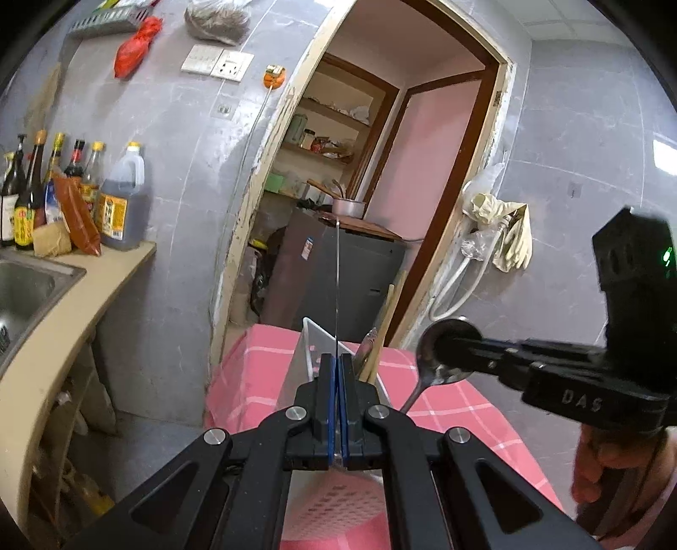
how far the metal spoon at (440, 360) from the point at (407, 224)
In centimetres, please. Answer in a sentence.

The 3D distance between the metal spoon at (440, 360) and the point at (407, 224) comes to 135.4 centimeters.

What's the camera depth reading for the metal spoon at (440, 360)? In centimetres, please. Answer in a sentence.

Relative to the camera, the metal spoon at (440, 360) sits at a depth of 14.9 centimeters.

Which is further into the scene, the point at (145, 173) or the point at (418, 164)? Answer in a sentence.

Of the point at (145, 173) and the point at (418, 164), the more distant from the viewpoint is the point at (418, 164).

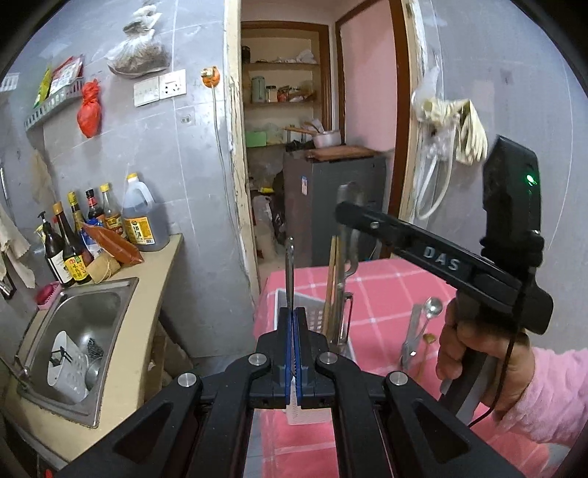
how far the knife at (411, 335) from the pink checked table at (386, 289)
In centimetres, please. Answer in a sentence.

The 3D distance between the knife at (411, 335) and the pink checked table at (386, 289) comes to 12.2 centimeters.

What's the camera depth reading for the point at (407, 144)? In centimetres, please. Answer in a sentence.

Relative to the camera, the point at (407, 144) sits at a depth of 77.7 centimeters.

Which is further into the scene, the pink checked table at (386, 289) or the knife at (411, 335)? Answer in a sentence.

Of the pink checked table at (386, 289) and the knife at (411, 335), the more distant from the viewpoint is the pink checked table.

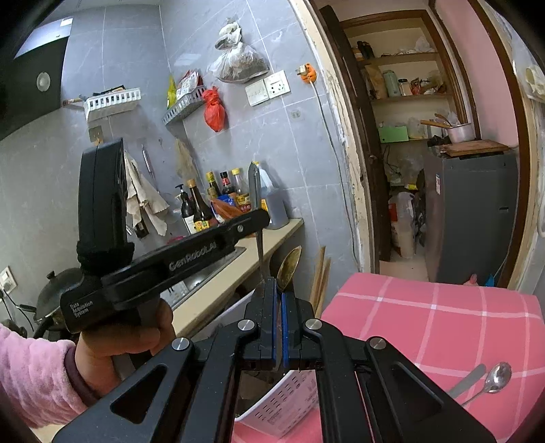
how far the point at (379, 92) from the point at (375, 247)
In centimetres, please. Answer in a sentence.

The 3D distance between the point at (379, 92) and the point at (375, 247) comes to 140.0 centimeters.

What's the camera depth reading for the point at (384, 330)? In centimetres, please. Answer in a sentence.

Relative to the camera, the point at (384, 330) sits at a depth of 27.4 centimeters.

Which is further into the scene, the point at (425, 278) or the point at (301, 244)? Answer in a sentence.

Of the point at (425, 278) and the point at (301, 244), the more distant from the viewpoint is the point at (425, 278).

